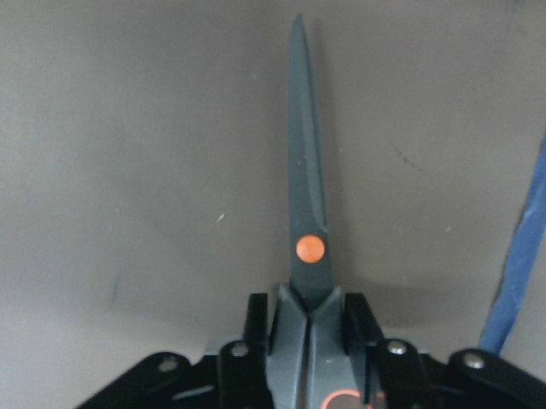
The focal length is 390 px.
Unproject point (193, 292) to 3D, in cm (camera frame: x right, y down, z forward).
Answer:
(-3.5, 3.7, 16.5)

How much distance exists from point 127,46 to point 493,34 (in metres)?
0.137

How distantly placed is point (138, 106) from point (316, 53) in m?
0.072

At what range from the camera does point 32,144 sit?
0.521 ft

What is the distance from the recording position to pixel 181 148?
0.512ft

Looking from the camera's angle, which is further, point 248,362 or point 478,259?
point 478,259

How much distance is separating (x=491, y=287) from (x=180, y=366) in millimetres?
123

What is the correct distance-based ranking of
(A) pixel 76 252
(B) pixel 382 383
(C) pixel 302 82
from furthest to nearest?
(A) pixel 76 252
(C) pixel 302 82
(B) pixel 382 383

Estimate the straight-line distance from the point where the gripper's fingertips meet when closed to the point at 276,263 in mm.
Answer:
36

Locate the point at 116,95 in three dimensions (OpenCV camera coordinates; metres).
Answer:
(-0.063, -0.042, 0.155)

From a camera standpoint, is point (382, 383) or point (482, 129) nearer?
point (382, 383)

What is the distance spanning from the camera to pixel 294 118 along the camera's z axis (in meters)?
0.142

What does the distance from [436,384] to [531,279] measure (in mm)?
80

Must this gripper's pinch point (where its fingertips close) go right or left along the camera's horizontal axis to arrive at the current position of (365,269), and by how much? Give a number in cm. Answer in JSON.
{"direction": "right", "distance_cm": 2.4}

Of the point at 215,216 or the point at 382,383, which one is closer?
the point at 382,383

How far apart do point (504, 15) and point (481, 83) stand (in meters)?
0.025

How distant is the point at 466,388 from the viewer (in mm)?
102

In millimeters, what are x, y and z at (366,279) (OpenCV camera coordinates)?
(36, 31, 160)

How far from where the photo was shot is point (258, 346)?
0.120 metres

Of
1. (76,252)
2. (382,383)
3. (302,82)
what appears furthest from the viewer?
(76,252)

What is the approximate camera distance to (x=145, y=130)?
156mm

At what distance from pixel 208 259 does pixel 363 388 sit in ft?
0.247

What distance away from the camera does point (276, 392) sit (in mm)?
144

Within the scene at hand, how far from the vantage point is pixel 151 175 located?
158 mm

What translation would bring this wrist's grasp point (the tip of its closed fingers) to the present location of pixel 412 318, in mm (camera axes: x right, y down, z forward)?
(44, -12, 1)

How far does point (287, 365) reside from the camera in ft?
0.471
